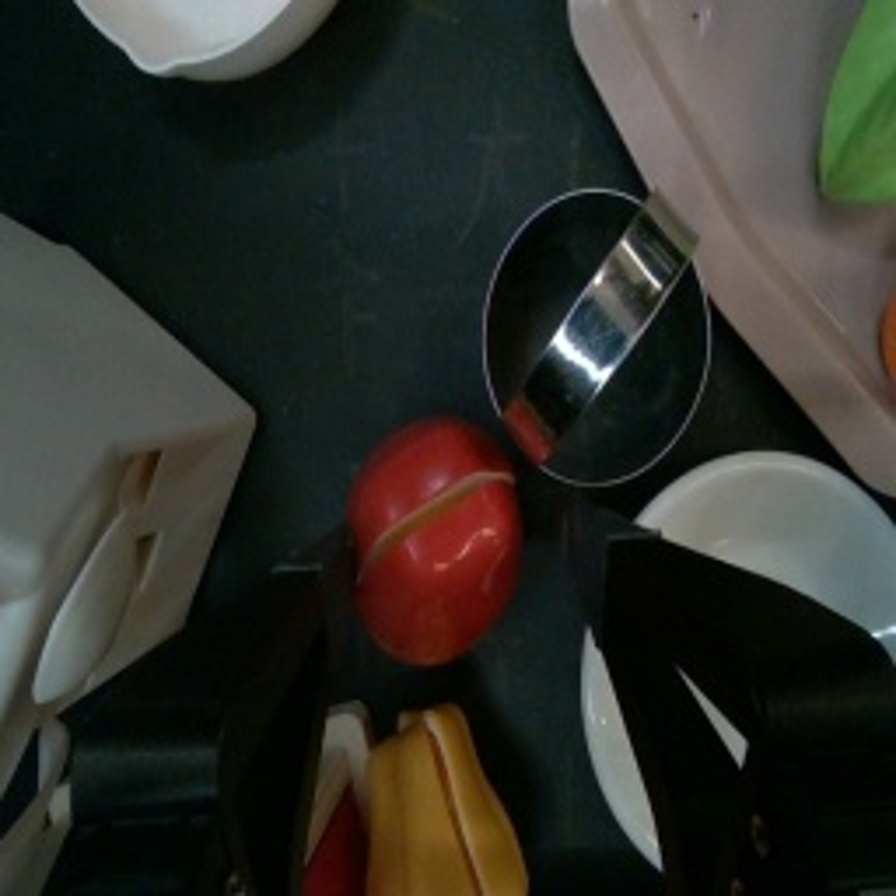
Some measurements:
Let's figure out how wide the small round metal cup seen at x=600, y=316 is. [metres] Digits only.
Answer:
0.065
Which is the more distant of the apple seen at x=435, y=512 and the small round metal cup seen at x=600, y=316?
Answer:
apple
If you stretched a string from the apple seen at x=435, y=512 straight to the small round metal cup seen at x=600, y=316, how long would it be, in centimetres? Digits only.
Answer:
5.9
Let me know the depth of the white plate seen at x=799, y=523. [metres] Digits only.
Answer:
0.152
